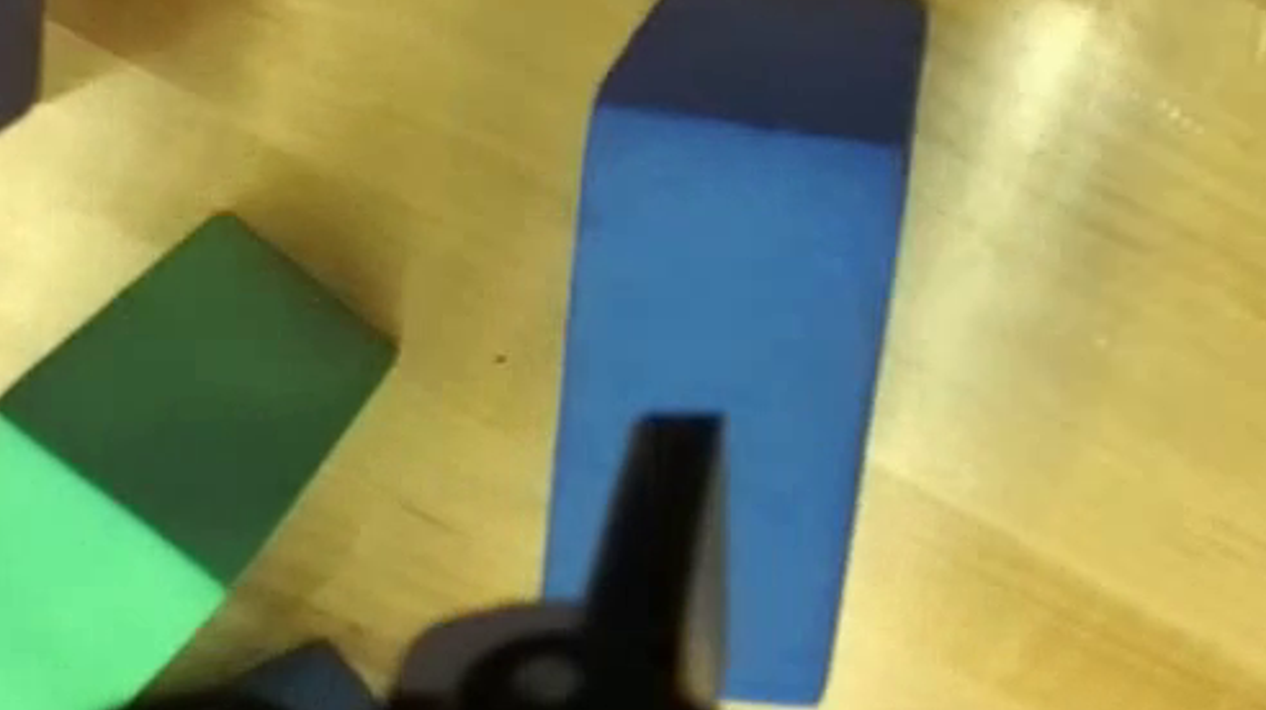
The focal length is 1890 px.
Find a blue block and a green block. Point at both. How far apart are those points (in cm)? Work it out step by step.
Blue block: at (742, 204), depth: about 21.0 cm
Green block: at (78, 531), depth: about 23.0 cm
Gap in the image plane: about 9.1 cm
Depth gap = 23.0 - 21.0 = 2.0 cm
Total distance = sqrt(gap in the image plane^2 + depth gap^2) = sqrt(9.1^2 + 2.0^2) = 9.3 cm
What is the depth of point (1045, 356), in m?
0.297
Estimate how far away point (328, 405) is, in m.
0.276
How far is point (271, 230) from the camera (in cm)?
29.6
